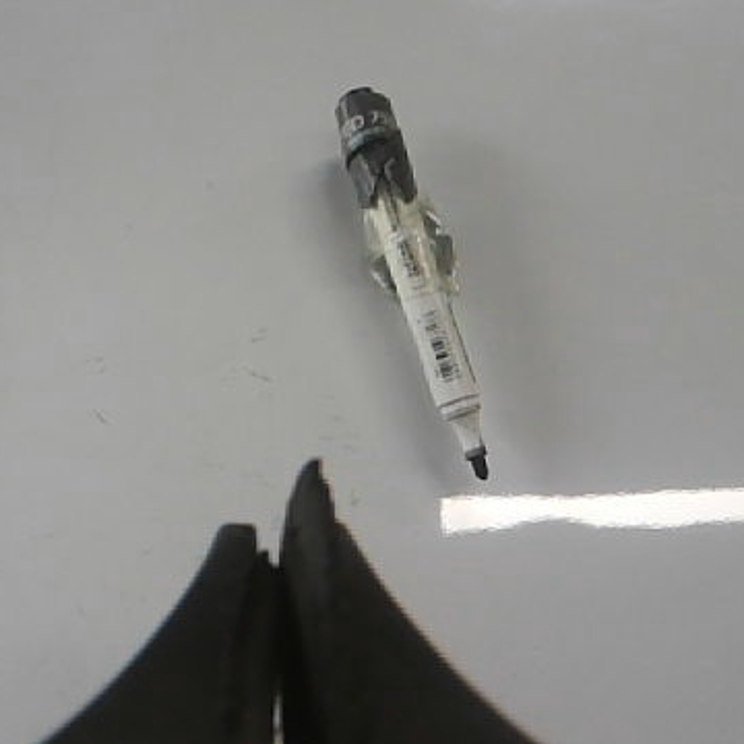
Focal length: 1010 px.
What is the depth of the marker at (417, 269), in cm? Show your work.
Actual size ≈ 11.2 cm
Opposite edges: (341, 100), (480, 409)
Apparent size = √((480 − 341)² + (409 − 100)²) = 339 px
Depth = focal length × actual size ÷ apparent size = 1010 × 11.2 ÷ 339 = 33.4 cm
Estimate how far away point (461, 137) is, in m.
0.368
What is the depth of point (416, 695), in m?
0.082
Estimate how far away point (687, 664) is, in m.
0.322
